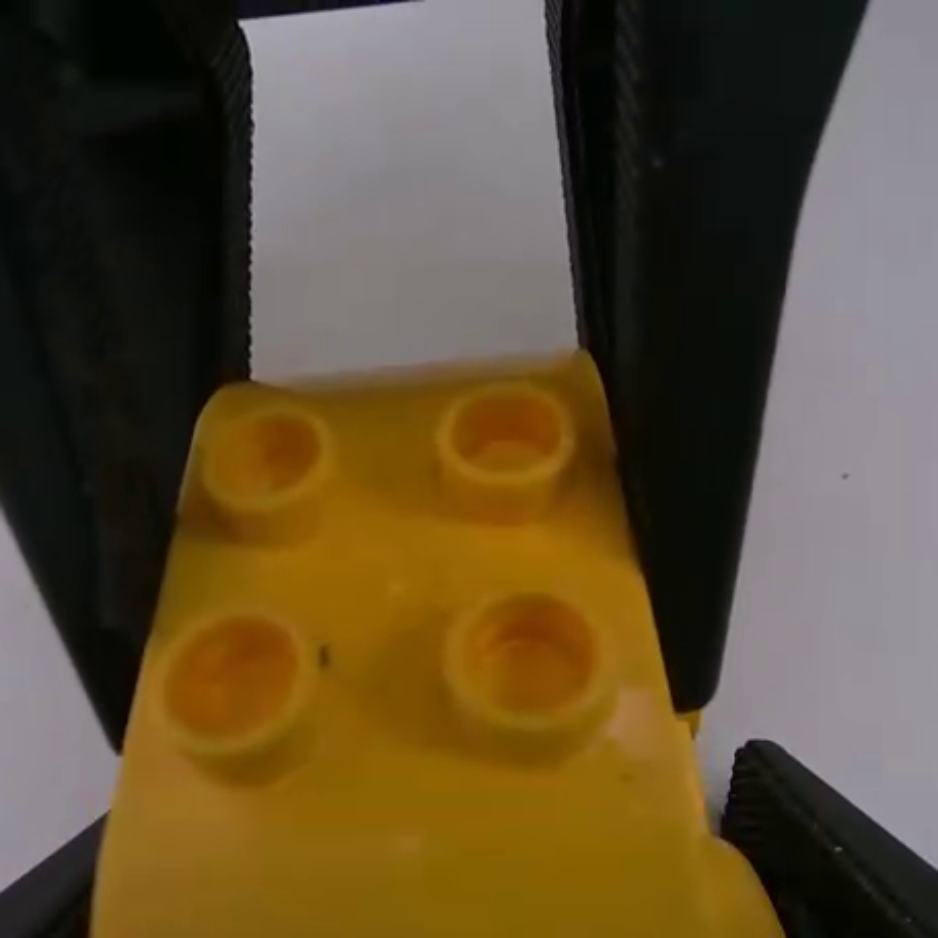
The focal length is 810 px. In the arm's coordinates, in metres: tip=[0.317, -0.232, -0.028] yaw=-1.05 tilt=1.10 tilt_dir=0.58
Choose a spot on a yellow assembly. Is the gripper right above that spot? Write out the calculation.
Yellow assembly: at (398, 825)
Going straight down, the gripper lands at: (478, 792)
Gap right in the picture ~ 0.002 m
Gap up in the picture ~ -0.017 m
Picture right, in the arm's axes = (cos(yaw), sin(yaw)) = (cos(-1.05), sin(-1.05)) = (0.498, -0.867)
Picture up, in the arm's axes = (-sin(yaw), cos(yaw)) = (0.867, 0.498)
Move = gap right * picture right + gap up * picture up = 0.002 * (0.498, -0.867) + (-0.017) * (0.867, 0.498) = (-0.014, -0.010) m
Goal = tip + move = (0.317, -0.232) + (-0.014, -0.010) = (0.303, -0.242) m
Length of the move = sqrt((-0.014)**2 + (-0.010)**2) = 0.017 m
Lined up (within 0.02 m)? 0.017 < 0.02, so yes
